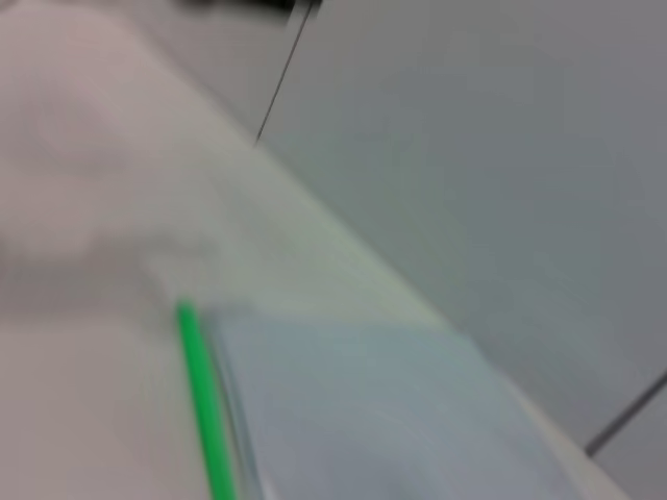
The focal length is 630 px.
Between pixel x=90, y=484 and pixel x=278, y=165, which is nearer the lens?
Pixel x=90, y=484

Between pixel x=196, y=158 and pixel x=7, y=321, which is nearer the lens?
Pixel x=7, y=321

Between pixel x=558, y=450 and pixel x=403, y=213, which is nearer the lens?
Pixel x=558, y=450

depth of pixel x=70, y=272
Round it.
Approximately 0.38 m

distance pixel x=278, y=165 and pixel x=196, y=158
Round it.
Approximately 0.09 m

